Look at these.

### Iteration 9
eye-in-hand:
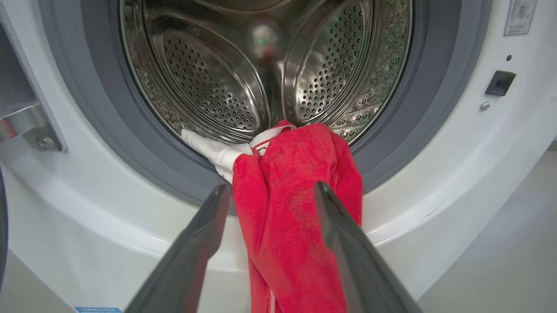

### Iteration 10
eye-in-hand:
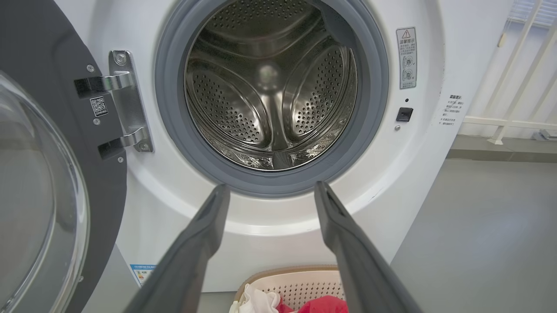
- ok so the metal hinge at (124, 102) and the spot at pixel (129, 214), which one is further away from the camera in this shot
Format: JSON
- {"answer": "spot at pixel (129, 214)"}
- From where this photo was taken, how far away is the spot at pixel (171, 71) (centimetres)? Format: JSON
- {"answer_cm": 25.9}
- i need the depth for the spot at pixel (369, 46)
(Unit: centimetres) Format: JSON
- {"answer_cm": 26.3}
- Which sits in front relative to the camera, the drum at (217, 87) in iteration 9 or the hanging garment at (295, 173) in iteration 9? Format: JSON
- {"answer": "hanging garment"}
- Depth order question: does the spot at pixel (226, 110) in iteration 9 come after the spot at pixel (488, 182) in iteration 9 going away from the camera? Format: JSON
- {"answer": true}
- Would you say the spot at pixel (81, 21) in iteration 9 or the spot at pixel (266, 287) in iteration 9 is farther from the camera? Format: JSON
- {"answer": "spot at pixel (266, 287) in iteration 9"}
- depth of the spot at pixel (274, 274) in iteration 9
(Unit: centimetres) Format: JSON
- {"answer_cm": 19.8}
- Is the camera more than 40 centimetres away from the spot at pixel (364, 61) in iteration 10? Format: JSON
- {"answer": false}
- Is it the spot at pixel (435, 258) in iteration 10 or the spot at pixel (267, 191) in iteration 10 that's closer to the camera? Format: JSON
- {"answer": "spot at pixel (267, 191) in iteration 10"}
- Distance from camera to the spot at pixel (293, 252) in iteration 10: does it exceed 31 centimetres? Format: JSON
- {"answer": true}
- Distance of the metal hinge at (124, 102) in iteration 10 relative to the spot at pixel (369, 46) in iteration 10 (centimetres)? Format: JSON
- {"answer_cm": 31.4}
